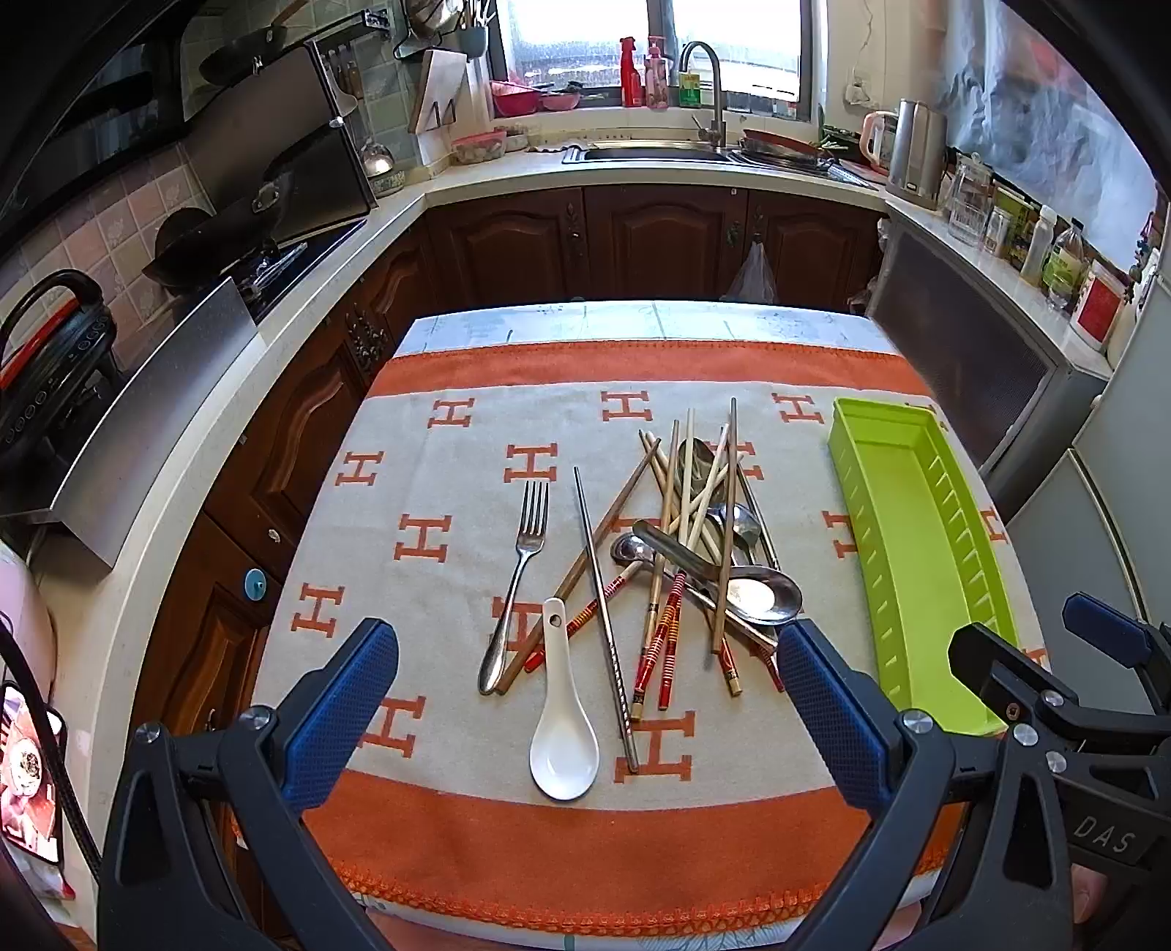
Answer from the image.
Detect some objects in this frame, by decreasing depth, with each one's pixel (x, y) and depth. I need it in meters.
- metal faucet: [715, 135], 0.965 m
- metal spoon: [703, 456], 0.355 m
- silver fork: [530, 539], 0.341 m
- metal spoon: [629, 548], 0.329 m
- metal spoon: [746, 527], 0.327 m
- green plastic tray: [930, 570], 0.287 m
- metal spoon: [764, 595], 0.280 m
- white spoon: [564, 752], 0.241 m

